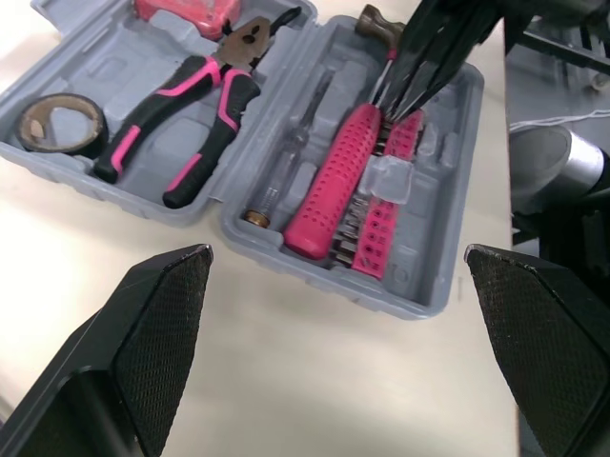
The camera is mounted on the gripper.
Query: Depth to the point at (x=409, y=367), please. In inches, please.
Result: Maybe 7.3 in.
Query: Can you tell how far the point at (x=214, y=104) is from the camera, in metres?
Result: The depth is 0.229 m.
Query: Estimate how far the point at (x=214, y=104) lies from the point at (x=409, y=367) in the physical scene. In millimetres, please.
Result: approx 185 mm
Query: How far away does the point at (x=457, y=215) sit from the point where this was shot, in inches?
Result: Roughly 8.4 in.
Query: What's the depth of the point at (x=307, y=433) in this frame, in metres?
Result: Approximately 0.164 m.
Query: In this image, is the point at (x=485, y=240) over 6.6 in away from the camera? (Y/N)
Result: Y
